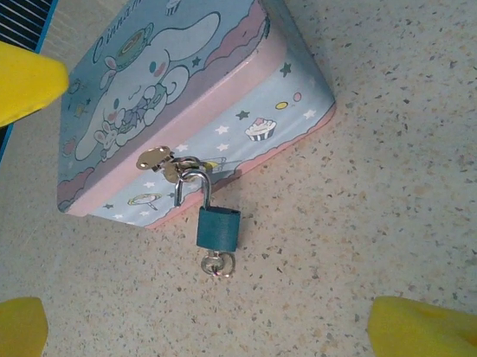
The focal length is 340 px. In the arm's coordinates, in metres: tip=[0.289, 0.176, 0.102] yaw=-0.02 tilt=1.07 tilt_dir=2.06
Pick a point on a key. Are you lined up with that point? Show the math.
Key: at (217, 264)
Where the gripper would land if lowered straight down: (339, 322)
Offset right in the picture ≈ -0.070 m
Offset up in the picture ≈ 0.037 m
Picture right, in the arm's axes = (cos(yaw), sin(yaw)) = (cos(-0.02), sin(-0.02)) = (1.000, -0.020)
Picture up, in the arm's axes = (-sin(yaw), cos(yaw)) = (0.020, 1.000)
Move = offset right × picture right + offset up × picture up = -0.070 × (1.000, -0.020) + 0.037 × (0.020, 1.000) = (-0.069, 0.038) m
Goal = tip + move = (0.289, 0.176) + (-0.069, 0.038) = (0.220, 0.214) m
Distance to move = √((-0.069)² + 0.038²) = 0.079 m
Lined up (within 0.02 m)? 0.079 ≥ 0.02, so no
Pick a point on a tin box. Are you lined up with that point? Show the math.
Tin box: at (175, 107)
Where the gripper would land if lowered straight down: (339, 322)
Offset right in the picture ≈ -0.034 m
Offset up in the picture ≈ 0.095 m
Picture right, in the arm's axes = (cos(yaw), sin(yaw)) = (cos(-0.02), sin(-0.02)) = (1.000, -0.020)
Picture up, in the arm's axes = (-sin(yaw), cos(yaw)) = (0.020, 1.000)
Move = offset right × picture right + offset up × picture up = -0.034 × (1.000, -0.020) + 0.095 × (0.020, 1.000) = (-0.032, 0.096) m
Goal = tip + move = (0.289, 0.176) + (-0.032, 0.096) = (0.257, 0.272) m
Distance to move = √((-0.032)² + 0.096²) = 0.101 m
Lined up (within 0.02 m)? 0.101 ≥ 0.02, so no
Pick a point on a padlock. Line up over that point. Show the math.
Padlock: at (217, 226)
Where the gripper would land if lowered straight down: (339, 322)
Offset right in the picture ≈ -0.055 m
Offset up in the picture ≈ 0.053 m
Picture right, in the arm's axes = (cos(yaw), sin(yaw)) = (cos(-0.02), sin(-0.02)) = (1.000, -0.020)
Picture up, in the arm's axes = (-sin(yaw), cos(yaw)) = (0.020, 1.000)
Move = offset right × picture right + offset up × picture up = -0.055 × (1.000, -0.020) + 0.053 × (0.020, 1.000) = (-0.054, 0.054) m
Goal = tip + move = (0.289, 0.176) + (-0.054, 0.054) = (0.235, 0.230) m
Distance to move = √((-0.054)² + 0.054²) = 0.076 m
Already lined up (within 0.02 m)? 0.076 ≥ 0.02, so no
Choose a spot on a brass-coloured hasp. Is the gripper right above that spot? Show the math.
Brass-coloured hasp: at (155, 159)
Where the gripper would land if lowered straight down: (339, 322)
Offset right in the picture ≈ -0.062 m
Offset up in the picture ≈ 0.083 m
Picture right, in the arm's axes = (cos(yaw), sin(yaw)) = (cos(-0.02), sin(-0.02)) = (1.000, -0.020)
Picture up, in the arm's axes = (-sin(yaw), cos(yaw)) = (0.020, 1.000)
Move = offset right × picture right + offset up × picture up = -0.062 × (1.000, -0.020) + 0.083 × (0.020, 1.000) = (-0.060, 0.084) m
Goal = tip + move = (0.289, 0.176) + (-0.060, 0.084) = (0.229, 0.260) m
Distance to move = √((-0.060)² + 0.084²) = 0.103 m
Lined up (within 0.02 m)? 0.103 ≥ 0.02, so no
